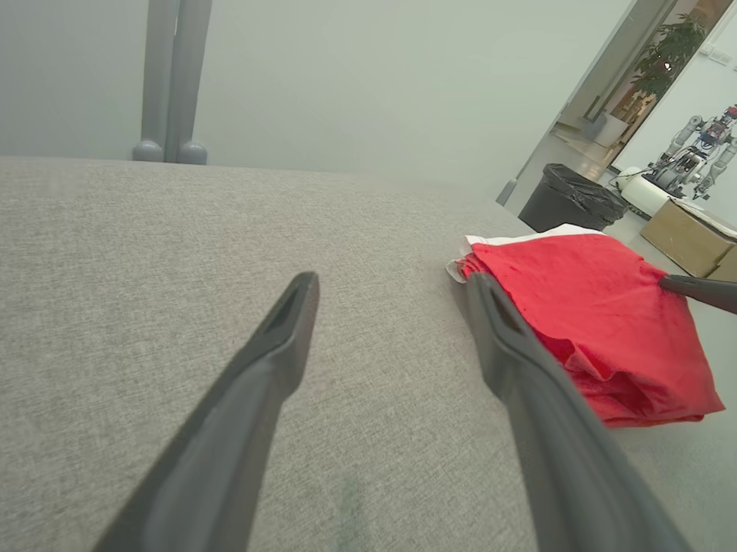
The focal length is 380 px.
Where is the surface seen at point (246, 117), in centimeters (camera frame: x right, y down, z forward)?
(-20.0, -26.2, 61.4)

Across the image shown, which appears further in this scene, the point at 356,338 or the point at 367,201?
the point at 367,201

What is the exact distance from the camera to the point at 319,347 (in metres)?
0.209

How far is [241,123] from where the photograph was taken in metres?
0.617

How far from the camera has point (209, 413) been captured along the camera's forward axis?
0.210 ft

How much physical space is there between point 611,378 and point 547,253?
0.114m

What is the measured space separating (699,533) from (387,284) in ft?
0.878

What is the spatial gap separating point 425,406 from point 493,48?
837 millimetres

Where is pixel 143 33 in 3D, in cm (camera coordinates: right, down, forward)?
(-28.3, -30.6, 45.8)

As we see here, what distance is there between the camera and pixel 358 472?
16.9cm

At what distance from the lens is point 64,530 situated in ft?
0.389

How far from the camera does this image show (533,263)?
1.063 feet

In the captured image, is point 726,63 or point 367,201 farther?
point 726,63

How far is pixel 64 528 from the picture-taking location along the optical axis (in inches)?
4.68

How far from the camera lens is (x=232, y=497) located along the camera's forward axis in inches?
2.31

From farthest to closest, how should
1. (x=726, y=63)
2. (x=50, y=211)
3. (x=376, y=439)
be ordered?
(x=726, y=63)
(x=50, y=211)
(x=376, y=439)

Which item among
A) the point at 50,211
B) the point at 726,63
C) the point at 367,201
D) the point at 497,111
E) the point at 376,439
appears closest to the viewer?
the point at 376,439

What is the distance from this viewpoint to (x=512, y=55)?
2.693ft

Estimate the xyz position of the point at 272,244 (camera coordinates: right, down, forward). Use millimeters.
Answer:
(-67, -23, 265)

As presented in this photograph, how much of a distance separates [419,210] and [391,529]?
0.321m

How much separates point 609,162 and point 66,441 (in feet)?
15.236

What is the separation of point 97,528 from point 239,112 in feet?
1.979
